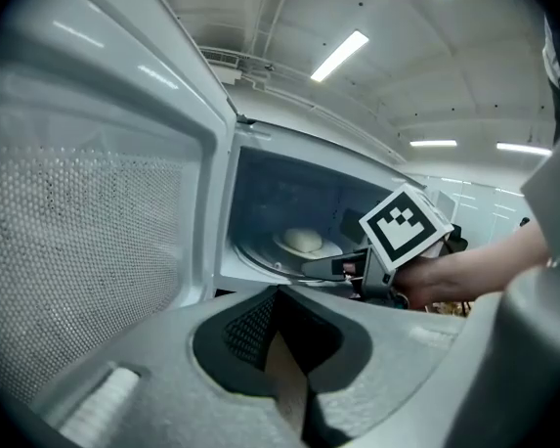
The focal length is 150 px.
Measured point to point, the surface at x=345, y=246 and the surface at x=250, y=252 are 0.25 meters apart.
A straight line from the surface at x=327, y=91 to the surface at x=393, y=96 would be 1.64 meters long.
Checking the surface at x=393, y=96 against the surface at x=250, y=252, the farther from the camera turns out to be the surface at x=393, y=96.
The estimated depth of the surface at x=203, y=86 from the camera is 0.06 meters.
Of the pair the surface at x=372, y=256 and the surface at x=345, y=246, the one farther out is the surface at x=345, y=246.
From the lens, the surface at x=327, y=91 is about 2.60 meters away.
